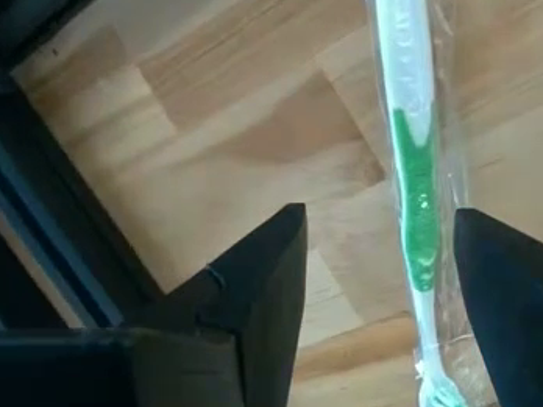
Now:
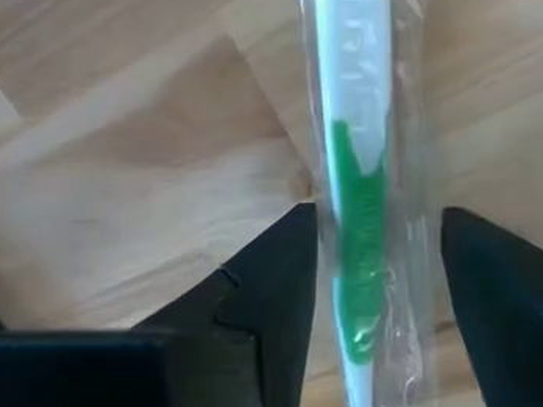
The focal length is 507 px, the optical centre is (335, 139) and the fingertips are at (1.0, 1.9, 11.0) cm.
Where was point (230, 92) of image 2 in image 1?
[323, 109]
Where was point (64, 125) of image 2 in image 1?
[207, 134]
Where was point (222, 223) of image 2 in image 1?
[317, 202]
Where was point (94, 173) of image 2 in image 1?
[226, 168]
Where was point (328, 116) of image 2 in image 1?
[391, 106]
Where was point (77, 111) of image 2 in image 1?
[216, 124]
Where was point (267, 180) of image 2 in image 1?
[349, 170]
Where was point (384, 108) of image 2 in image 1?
[430, 99]
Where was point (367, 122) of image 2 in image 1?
[418, 109]
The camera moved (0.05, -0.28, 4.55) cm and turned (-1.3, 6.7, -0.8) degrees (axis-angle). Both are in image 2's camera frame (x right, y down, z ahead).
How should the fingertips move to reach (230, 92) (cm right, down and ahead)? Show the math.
Match in image 1: (323, 109)
Lens distortion: small
Corrected for the turn = (323, 109) rotated by (1.3, -6.7, 0.8) degrees = (264, 96)
Disparity in x = 264 − 230 = 34 px
Pixels from centre = 264 − 335 = -71 px
Depth = (focal length × move right − pixels from centre × move ahead) / disparity = (507 × 0.05 − (-71) × 4.55) / 34 = (25.35 − (-323.05)) / 34 = 348.4 / 34 = 10.2 cm
Right of the camera = (x − centre x) × depth / focal length = (230 − 335) × 10.2 / 507 = -2.1 cm
Down from the camera = (y − centre y) × depth / focal length = (92 − 139) × 10.2 / 507 = -0.9 cm
From the fingertips = (right, down, depth) − fingertips = (-2.1, -0.9, 10.2) − (1.0, 1.9, 11.0) = (-3.1, -2.8, -0.8) cm
Between the fingers? no
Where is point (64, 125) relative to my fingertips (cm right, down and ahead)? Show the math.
Match in image 1: (207, 134)
Lens distortion: small
Corrected for the turn = (207, 134) rotated by (1.3, -6.7, 0.8) degrees = (142, 120)
Disparity in x = 142 − 64 = 78 px
Pixels from centre = 142 − 335 = -193 px
Depth = (focal length × move right − pixels from centre × move ahead) / disparity = (507 × 0.05 − (-193) × 4.55) / 78 = (25.35 − (-878.15)) / 78 = 903.5 / 78 = 11.6 cm
Right of the camera = (x − centre x) × depth / focal length = (64 − 335) × 11.6 / 507 = -6.2 cm
Down from the camera = (y − centre y) × depth / focal length = (125 − 139) × 11.6 / 507 = -0.3 cm
From the fingertips = (right, down, depth) − fingertips = (-6.2, -0.3, 11.6) − (1.0, 1.9, 11.0) = (-7.2, -2.2, 0.6) cm
Between the fingers? no
